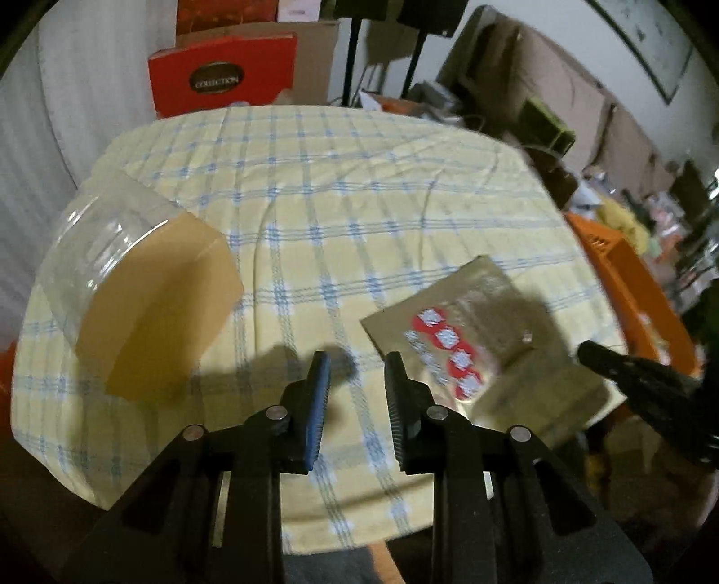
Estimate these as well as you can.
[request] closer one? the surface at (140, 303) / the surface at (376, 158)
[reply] the surface at (140, 303)
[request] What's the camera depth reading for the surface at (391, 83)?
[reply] 85.9cm
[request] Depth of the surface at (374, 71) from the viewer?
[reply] 80.9cm
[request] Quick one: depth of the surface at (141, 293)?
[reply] 8.3cm
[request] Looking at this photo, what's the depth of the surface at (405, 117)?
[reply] 31.5cm
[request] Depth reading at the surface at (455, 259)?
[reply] 20.2cm
